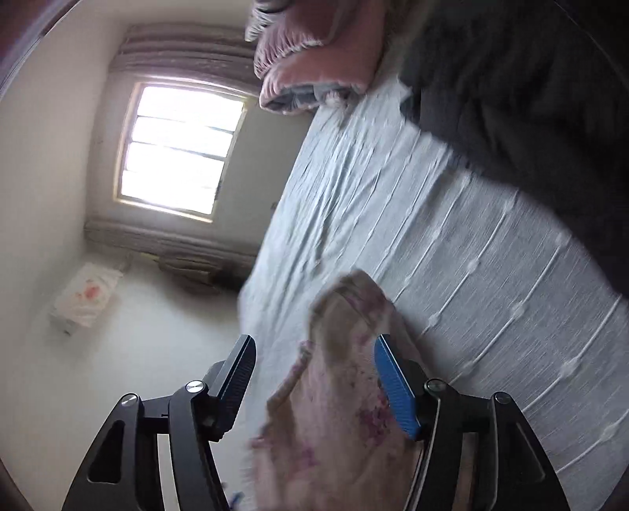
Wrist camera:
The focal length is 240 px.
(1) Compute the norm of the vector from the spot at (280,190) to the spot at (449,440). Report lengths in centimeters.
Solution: 256.6 cm
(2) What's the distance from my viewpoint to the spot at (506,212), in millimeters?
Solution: 169 mm
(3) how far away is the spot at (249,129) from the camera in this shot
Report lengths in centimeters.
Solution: 202.2 cm
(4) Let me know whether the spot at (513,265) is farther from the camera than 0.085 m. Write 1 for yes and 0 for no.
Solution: 1
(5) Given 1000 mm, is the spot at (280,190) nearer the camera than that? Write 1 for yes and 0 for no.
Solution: 0
